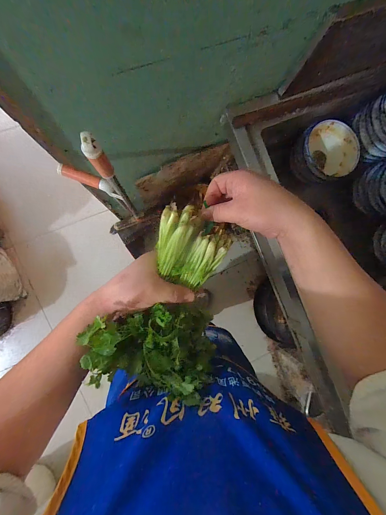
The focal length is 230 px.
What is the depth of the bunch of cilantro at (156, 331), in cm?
31.1
